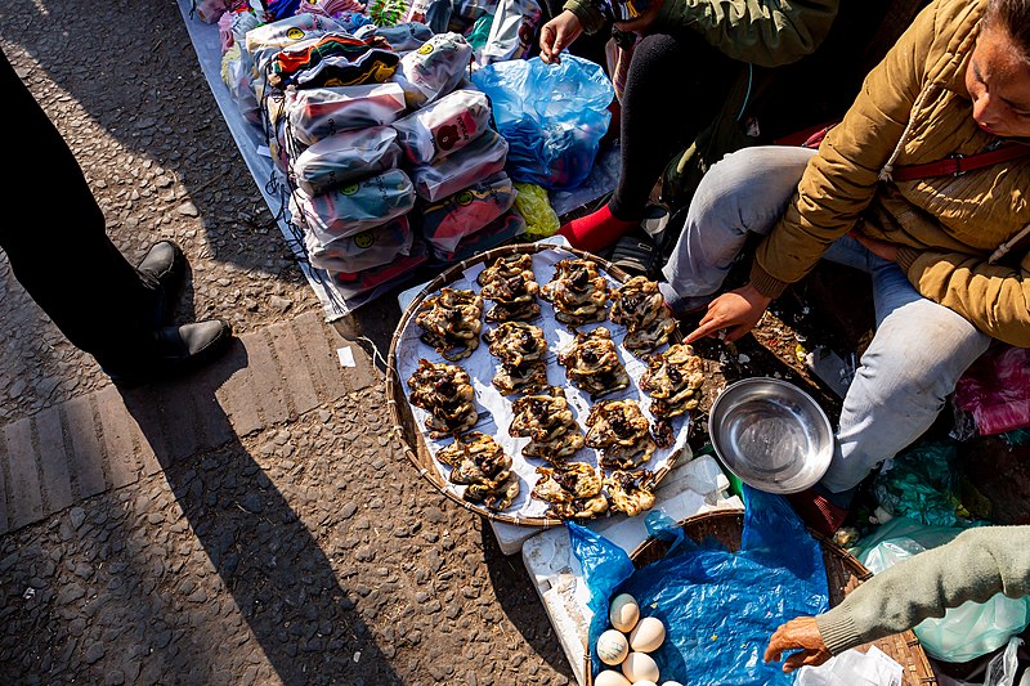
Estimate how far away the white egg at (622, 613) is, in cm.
206.6
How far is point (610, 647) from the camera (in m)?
2.016
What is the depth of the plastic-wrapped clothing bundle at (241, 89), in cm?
335.7
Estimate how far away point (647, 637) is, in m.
2.047
